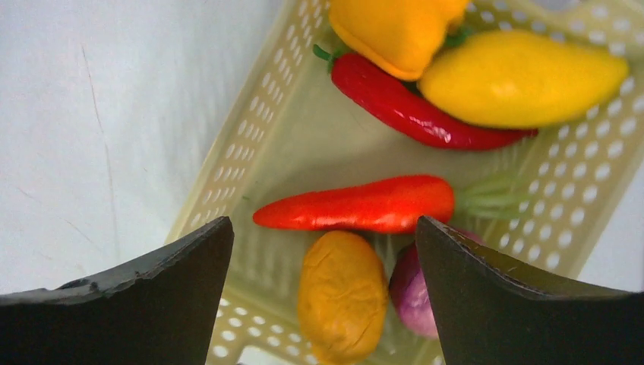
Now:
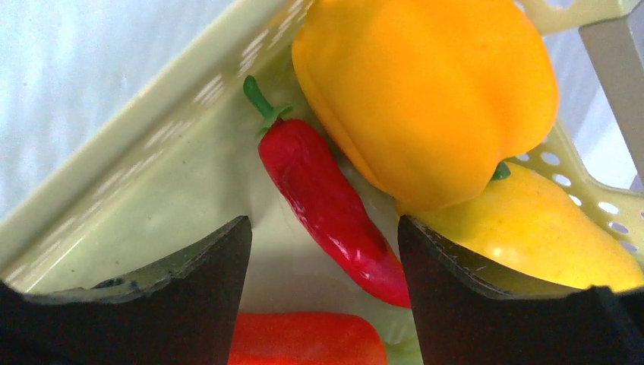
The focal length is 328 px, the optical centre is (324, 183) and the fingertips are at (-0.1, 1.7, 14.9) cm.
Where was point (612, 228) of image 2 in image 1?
[592, 39]
